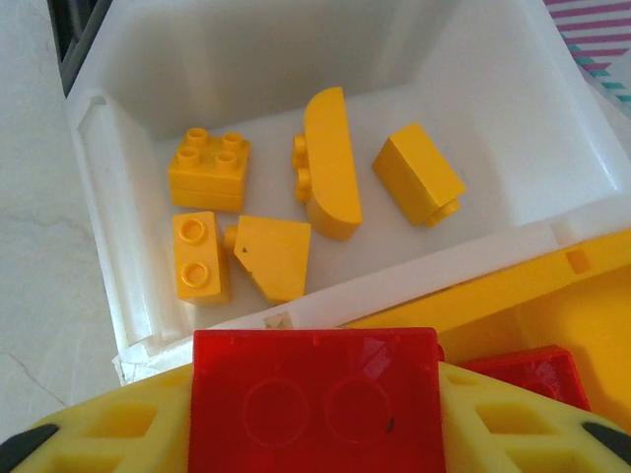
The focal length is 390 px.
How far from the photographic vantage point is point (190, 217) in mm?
141

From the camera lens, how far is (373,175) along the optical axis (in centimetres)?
19.4

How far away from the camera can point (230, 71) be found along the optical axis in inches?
6.11

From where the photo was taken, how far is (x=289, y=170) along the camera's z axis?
0.625ft

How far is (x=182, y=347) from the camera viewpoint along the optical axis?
11.0 cm

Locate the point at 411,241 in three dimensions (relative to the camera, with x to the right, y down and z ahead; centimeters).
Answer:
(4.9, 0.2, 18.8)

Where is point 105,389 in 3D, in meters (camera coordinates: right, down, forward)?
(-0.087, 0.064, 0.163)

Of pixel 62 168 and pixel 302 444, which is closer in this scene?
pixel 302 444

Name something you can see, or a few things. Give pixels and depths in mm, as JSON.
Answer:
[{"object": "white bin", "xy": [108, 188], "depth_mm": 143}, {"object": "yellow-orange bin", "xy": [592, 325], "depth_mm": 144}, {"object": "red brick", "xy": [315, 384], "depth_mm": 74}]

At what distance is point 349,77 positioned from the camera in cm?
18.6

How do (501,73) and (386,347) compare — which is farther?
(501,73)

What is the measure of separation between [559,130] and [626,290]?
0.060 meters

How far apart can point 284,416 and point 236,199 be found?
0.114 meters

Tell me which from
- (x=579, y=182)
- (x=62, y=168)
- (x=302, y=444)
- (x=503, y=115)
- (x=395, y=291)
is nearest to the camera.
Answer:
(x=302, y=444)

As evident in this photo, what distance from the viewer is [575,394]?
0.475ft

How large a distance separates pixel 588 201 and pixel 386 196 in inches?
3.29

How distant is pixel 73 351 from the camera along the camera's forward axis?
165mm

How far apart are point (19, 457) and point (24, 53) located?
217mm
